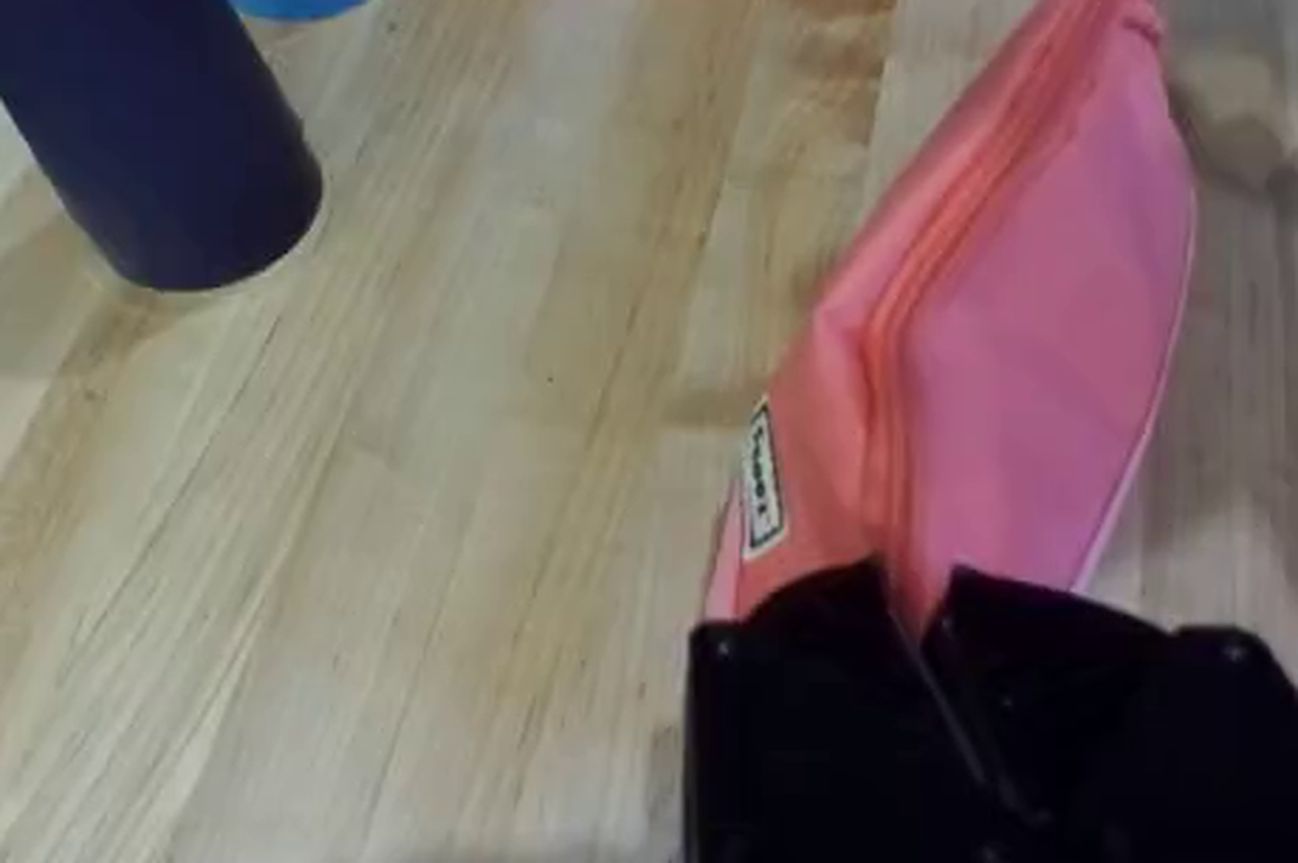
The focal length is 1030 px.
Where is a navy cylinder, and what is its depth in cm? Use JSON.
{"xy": [122, 66], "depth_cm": 26.4}
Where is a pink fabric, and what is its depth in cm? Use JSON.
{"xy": [1070, 193], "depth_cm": 22.7}
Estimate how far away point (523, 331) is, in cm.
31.5
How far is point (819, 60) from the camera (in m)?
0.364
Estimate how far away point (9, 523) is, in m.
0.290
